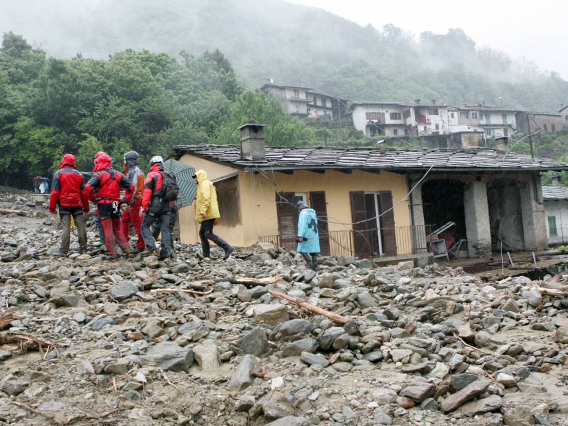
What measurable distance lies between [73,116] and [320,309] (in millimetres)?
30310

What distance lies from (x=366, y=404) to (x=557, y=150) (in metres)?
56.9

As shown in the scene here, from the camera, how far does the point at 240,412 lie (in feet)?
14.8

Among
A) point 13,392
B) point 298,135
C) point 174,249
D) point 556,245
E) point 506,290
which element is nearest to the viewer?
point 13,392

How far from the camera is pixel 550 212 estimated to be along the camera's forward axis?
30.1 metres

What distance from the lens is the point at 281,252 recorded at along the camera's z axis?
12.7 m

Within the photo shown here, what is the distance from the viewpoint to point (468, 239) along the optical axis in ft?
60.2

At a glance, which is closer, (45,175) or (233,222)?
(233,222)

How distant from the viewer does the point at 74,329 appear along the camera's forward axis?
19.9ft

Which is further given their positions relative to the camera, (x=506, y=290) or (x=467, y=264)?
(x=467, y=264)

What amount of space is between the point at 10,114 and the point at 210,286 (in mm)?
28801

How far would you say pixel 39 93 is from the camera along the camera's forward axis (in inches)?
1281

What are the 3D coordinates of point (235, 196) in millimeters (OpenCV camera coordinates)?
(-1324, -451, 14267)

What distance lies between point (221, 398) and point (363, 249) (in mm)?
11608

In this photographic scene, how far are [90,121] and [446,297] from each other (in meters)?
29.0

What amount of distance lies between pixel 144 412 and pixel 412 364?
8.62 ft

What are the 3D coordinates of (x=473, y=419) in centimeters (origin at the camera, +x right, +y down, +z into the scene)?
(156, 170, 442)

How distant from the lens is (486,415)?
4449 millimetres

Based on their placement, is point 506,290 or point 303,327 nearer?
point 303,327

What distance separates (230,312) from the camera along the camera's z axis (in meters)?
6.82

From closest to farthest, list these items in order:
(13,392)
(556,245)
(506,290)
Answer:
(13,392) → (506,290) → (556,245)

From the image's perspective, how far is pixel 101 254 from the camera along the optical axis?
9.37 meters

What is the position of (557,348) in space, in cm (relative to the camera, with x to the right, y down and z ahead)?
(296, 147, 583)
